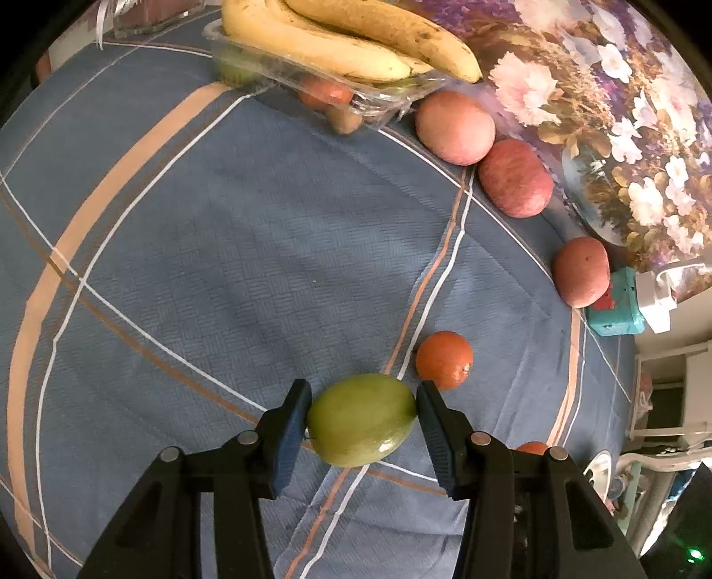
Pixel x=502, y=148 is 3.8 cm above the table.
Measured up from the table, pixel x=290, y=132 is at 0.0 cm.
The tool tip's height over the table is 2.0 cm.
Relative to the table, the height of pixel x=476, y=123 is 4.6 cm.
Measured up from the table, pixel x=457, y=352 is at 2.5 cm.
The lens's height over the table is 14.6 cm.
